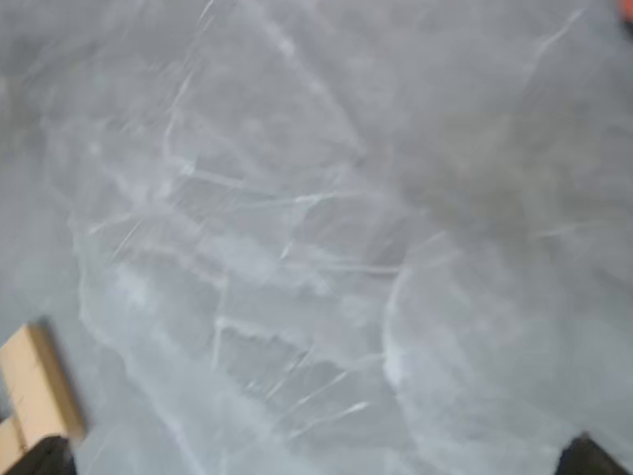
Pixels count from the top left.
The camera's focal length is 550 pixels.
Which is closer to the camera if you compare the spot at (112, 449) and the spot at (72, 188)?
[A] the spot at (112, 449) [B] the spot at (72, 188)
[A] the spot at (112, 449)
Calculate the distance from the spot at (546, 288) to the spot at (617, 293).
[A] 12 centimeters [B] 6 centimeters [C] 3 centimeters [D] 25 centimeters
[C] 3 centimeters
In this picture, how far from the camera is the spot at (546, 288)?
[A] 8 centimeters [B] 14 centimeters [C] 48 centimeters [D] 26 centimeters
[D] 26 centimeters
How much distance lies between the spot at (112, 449) and the spot at (313, 406), point to point?
[A] 7 centimeters [B] 12 centimeters [C] 19 centimeters
[B] 12 centimeters
